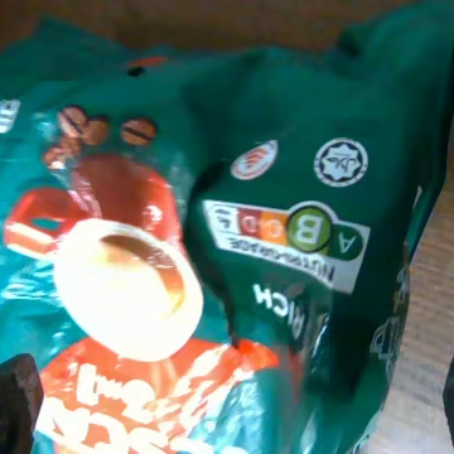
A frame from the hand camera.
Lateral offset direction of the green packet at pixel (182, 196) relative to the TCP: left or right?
left
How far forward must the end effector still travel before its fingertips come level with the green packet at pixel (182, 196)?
4.1cm
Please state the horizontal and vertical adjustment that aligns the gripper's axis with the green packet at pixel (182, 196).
1.8cm left and 2.9cm up
